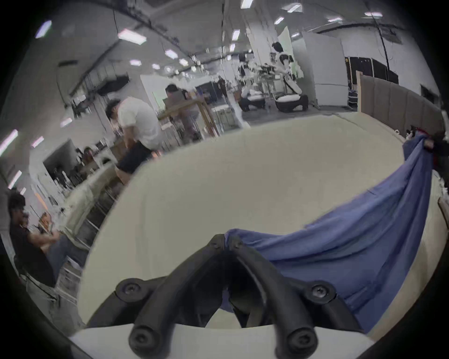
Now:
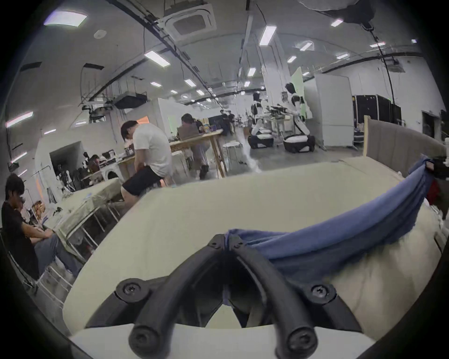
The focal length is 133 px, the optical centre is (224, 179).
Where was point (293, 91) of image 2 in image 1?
[281, 50]
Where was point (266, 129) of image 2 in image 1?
[257, 91]
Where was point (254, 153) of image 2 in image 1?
[247, 116]
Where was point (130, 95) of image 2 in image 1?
[111, 80]
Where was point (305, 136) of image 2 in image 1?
[297, 95]
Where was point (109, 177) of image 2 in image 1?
[104, 163]
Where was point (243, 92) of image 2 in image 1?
[229, 57]
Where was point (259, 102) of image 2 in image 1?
[246, 63]
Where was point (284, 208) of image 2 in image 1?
[274, 157]
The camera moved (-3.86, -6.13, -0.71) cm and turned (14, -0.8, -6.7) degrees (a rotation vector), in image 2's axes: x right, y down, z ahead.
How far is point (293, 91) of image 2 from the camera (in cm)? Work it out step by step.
In image 1: (281, 50)
Lens distortion: too large to triangulate
Estimated depth: about 216.3 cm
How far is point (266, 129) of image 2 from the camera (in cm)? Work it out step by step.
In image 1: (257, 91)
Lens distortion: too large to triangulate
Estimated depth: about 361.9 cm
